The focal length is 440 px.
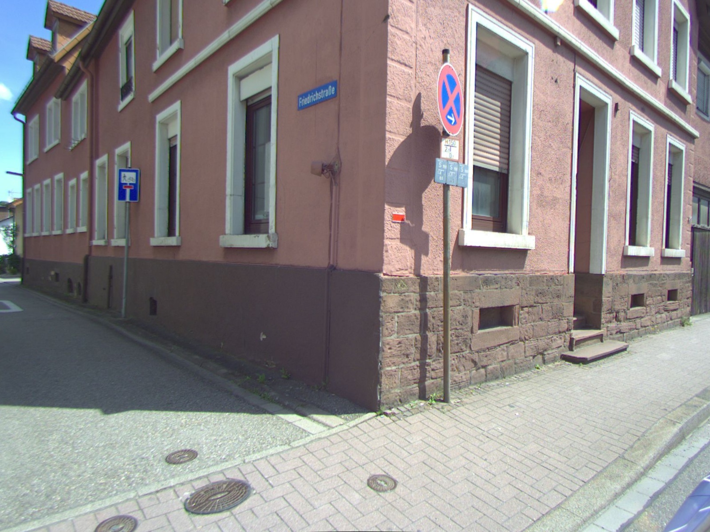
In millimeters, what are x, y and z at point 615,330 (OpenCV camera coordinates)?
(4128, 985, 6911)

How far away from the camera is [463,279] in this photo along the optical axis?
171 inches

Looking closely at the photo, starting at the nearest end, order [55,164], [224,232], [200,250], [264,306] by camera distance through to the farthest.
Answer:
[264,306] → [224,232] → [200,250] → [55,164]

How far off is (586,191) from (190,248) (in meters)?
6.23

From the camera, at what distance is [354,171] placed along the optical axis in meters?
4.00

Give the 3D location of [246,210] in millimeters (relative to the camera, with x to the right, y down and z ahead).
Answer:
(-1440, -710, 5887)

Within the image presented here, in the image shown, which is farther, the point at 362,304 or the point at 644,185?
the point at 644,185

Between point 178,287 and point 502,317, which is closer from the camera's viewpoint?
point 502,317

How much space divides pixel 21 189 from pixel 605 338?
24825 millimetres

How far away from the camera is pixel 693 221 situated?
9.96 m

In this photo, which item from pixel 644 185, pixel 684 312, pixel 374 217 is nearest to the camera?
pixel 374 217

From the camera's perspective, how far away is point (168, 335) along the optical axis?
22.3 feet

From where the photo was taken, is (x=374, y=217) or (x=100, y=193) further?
(x=100, y=193)

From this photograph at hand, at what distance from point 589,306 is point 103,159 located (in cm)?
1135

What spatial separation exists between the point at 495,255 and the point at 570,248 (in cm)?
173

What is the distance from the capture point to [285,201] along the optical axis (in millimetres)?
4847

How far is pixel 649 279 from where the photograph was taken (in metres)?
7.86

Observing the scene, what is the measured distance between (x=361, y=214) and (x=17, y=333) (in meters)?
6.25

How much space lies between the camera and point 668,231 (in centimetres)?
847

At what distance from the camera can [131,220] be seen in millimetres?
9353

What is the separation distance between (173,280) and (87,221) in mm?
6635

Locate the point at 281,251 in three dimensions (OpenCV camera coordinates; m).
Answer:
(-0.81, -0.16, 4.91)

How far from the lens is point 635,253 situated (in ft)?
24.1
